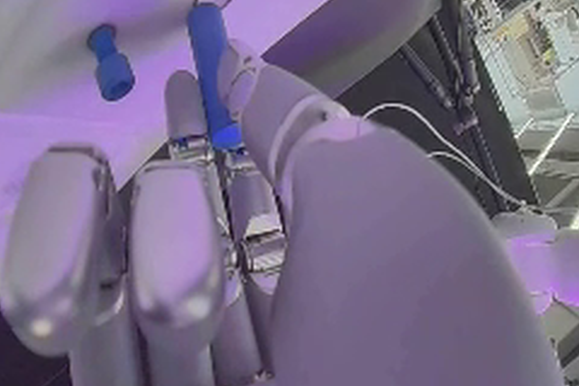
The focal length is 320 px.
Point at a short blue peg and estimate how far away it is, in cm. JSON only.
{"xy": [109, 61], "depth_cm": 9.5}
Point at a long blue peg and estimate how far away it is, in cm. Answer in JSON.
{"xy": [208, 73], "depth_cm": 12.5}
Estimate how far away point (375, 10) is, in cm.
32.1
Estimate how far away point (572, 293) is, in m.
0.35
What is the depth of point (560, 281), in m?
0.36
